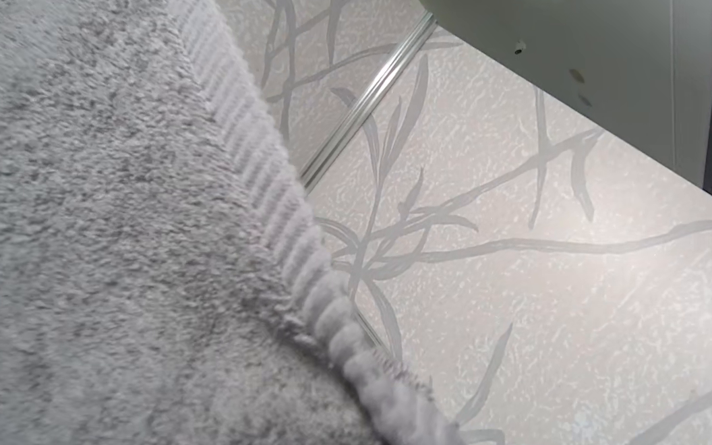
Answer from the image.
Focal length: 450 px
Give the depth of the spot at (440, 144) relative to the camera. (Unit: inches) approx. 36.5 in
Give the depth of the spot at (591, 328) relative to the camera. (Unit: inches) approx. 26.1 in
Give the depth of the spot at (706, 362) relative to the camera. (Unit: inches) approx. 22.0 in
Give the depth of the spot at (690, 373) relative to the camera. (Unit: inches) approx. 22.3 in
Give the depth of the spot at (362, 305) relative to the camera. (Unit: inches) approx. 36.8 in
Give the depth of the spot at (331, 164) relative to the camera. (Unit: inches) approx. 42.9 in
